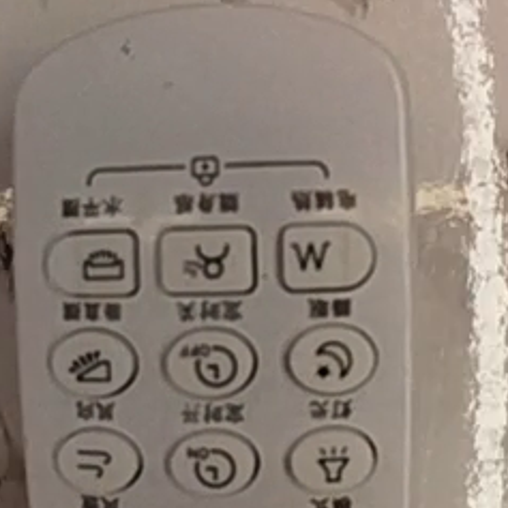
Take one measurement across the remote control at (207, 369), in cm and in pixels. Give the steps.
Actual span ≈ 4.4 cm
Opposite edges: (20, 369), (408, 369)
Span in pixels = 408 - 20 = 388 px
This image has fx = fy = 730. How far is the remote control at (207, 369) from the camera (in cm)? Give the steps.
Depth = focal length * actual span / span in pixels = 730 * 4.4 / 388 = 8.3 cm
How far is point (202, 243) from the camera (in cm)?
7.9
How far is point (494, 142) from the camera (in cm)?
10.0
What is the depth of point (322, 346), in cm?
7.8
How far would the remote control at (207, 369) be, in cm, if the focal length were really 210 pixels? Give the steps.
Depth = focal length * actual span / span in pixels = 210 * 4.4 / 388 = 2.4 cm
